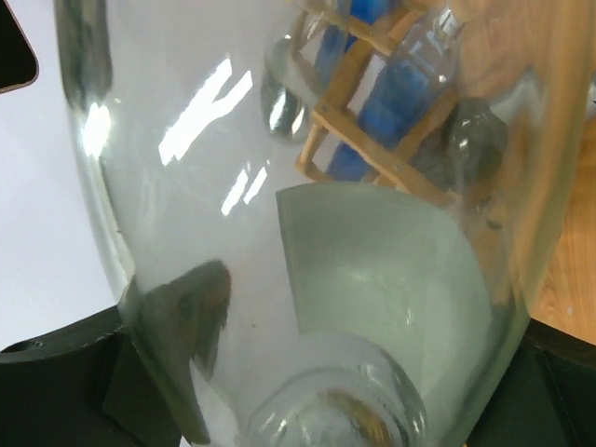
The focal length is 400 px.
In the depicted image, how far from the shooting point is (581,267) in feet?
1.17

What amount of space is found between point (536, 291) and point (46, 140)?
0.68m

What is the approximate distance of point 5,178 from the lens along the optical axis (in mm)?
601

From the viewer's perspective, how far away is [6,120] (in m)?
0.59

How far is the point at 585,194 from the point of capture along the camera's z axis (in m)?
0.34

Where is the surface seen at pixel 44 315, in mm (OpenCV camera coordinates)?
(-375, 136, 621)

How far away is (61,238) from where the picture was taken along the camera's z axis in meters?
0.61

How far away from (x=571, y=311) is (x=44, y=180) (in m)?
0.69

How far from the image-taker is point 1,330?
0.61 m

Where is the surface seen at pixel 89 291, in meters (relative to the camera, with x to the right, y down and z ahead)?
(-0.313, 0.102, 0.628)

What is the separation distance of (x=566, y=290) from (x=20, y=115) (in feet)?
2.38

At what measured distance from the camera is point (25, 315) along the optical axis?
617mm

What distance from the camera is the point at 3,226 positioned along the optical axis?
1.989 feet

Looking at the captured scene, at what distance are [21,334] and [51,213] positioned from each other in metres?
0.18

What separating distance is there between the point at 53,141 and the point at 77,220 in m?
0.12

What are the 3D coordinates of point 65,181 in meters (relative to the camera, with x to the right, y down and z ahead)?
(-0.338, -0.062, 0.612)

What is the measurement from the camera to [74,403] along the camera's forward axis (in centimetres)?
3.2
